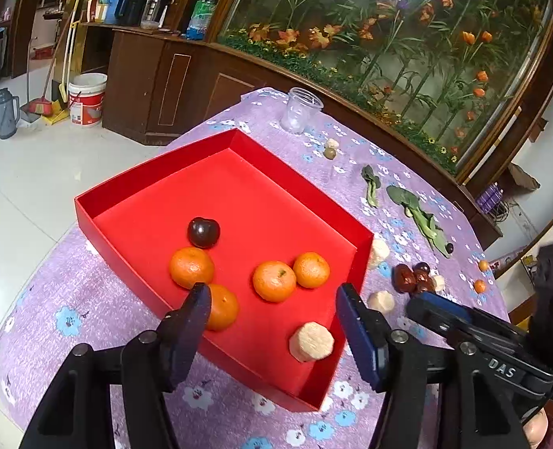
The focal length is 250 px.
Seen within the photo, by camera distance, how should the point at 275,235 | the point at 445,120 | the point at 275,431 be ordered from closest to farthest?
the point at 275,431
the point at 275,235
the point at 445,120

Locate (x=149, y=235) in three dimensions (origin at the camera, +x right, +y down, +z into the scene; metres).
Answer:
(-0.110, 0.010, 0.195)

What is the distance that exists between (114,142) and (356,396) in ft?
5.771

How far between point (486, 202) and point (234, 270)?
1.819 metres

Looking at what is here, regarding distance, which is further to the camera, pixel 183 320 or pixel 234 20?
pixel 234 20

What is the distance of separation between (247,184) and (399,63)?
1.363 metres

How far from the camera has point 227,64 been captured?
116.9cm

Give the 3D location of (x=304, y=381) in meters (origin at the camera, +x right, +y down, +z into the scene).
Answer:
(0.023, 0.129, 0.174)

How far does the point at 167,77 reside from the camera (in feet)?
3.800

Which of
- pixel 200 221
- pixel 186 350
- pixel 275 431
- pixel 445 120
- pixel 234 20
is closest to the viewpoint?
pixel 186 350

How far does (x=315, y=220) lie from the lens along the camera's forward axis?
0.322m

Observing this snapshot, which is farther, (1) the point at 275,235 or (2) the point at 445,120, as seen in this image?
(2) the point at 445,120

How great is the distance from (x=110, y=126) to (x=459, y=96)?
7.604 feet

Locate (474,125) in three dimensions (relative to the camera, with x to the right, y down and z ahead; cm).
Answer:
(130.6, -64.4, 114.6)

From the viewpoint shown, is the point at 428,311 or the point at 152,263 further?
the point at 152,263

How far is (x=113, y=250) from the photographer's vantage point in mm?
140

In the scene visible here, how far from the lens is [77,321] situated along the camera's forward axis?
12.5cm

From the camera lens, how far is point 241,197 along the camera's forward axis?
0.931ft

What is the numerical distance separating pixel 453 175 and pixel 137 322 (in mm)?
1810

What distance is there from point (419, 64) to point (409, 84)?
14.9 centimetres

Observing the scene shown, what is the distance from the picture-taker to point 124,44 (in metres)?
0.953

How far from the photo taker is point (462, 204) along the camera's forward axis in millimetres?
1355

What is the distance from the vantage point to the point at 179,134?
151.4 cm
